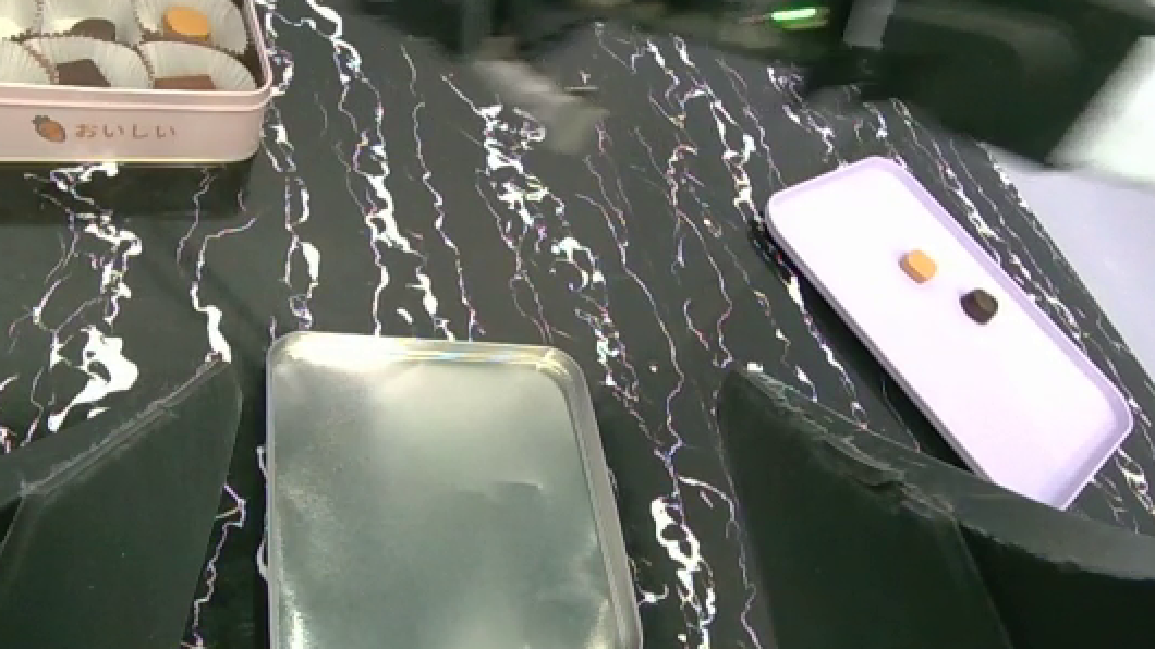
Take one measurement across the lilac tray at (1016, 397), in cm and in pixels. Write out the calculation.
True span ≈ 31.1 cm
Edge pixels: (808, 180), (1091, 477)
Span in pixels = √((1091 − 808)² + (477 − 180)²) = 410 px
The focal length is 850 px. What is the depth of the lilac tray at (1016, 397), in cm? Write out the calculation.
Depth = focal length × true span / span in pixels = 850 × 31.1 / 410 = 64.5 cm
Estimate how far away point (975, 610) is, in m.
0.07
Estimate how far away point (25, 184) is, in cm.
46.0
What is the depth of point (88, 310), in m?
0.43
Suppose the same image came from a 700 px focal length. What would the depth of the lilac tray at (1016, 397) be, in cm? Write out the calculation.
Depth = focal length × true span / span in pixels = 700 × 31.1 / 410 = 53.1 cm
